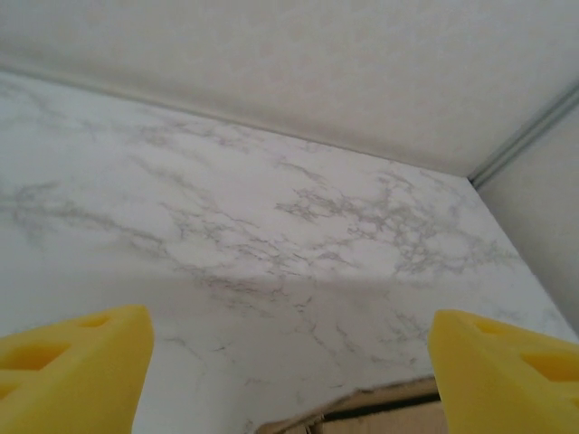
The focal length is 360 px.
<question>Is the camera closer to the surface at column 186, row 356 than to the surface at column 23, row 23?</question>
<answer>yes</answer>
<question>The surface at column 47, row 288 and the surface at column 512, row 275: distance in meters?</question>
<answer>about 0.726 meters</answer>
<question>I'd like to know the distance between the surface at column 298, row 48 and the surface at column 23, row 23. Report lengths in meters.</question>
<answer>about 0.353 meters</answer>
<question>What's the depth of the surface at column 47, row 288 in this frame in meters?</question>
<answer>about 0.303 meters</answer>
<question>How far is the surface at column 298, row 48 from where the picture was taken in meters?</question>
<answer>about 0.525 meters</answer>
<question>From where this photo was taken, how far away is the surface at column 512, row 275 in meters?</question>
<answer>about 0.661 meters</answer>
<question>Does the camera see the surface at column 164, row 194 at a greater distance than the surface at column 288, row 352?</question>
<answer>yes</answer>
<question>Based on this photo, what's the distance between the surface at column 186, row 356 and the surface at column 164, row 194 in meters?</question>
<answer>about 0.193 meters</answer>
